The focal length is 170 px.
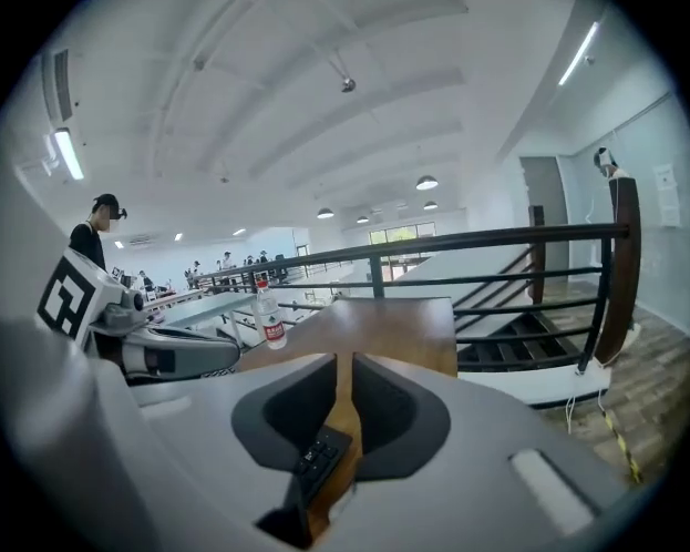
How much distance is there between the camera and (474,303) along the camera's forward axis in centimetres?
182.5

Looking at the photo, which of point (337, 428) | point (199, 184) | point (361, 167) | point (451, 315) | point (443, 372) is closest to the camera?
point (337, 428)

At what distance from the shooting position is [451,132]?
8.904 ft

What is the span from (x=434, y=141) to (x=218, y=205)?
5.591 meters

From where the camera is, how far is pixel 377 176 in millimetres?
4629

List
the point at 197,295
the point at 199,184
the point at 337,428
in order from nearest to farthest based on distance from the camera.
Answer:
the point at 337,428 → the point at 197,295 → the point at 199,184

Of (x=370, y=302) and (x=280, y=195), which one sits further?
(x=280, y=195)

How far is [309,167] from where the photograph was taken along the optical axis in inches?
157.94

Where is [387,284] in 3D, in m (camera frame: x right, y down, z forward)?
(0.247, 0.049, 0.967)

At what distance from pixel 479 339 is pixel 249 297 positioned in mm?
1732

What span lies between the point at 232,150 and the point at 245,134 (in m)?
0.523

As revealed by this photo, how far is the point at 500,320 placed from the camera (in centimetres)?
162.2

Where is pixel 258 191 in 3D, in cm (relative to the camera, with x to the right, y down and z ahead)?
(-247.4, -241.3, 419.4)

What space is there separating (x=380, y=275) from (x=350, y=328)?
0.459 metres

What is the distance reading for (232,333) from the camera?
220.4cm

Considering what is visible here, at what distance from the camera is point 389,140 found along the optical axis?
3180 millimetres

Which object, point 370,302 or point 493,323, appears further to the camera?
point 493,323

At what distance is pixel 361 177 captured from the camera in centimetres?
471.6

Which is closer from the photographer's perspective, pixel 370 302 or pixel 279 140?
pixel 370 302

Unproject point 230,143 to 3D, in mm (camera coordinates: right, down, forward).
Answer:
(-2267, -2608, 2412)

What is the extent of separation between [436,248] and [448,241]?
0.219 ft

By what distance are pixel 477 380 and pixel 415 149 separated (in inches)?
186.89

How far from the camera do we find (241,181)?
3.722 meters
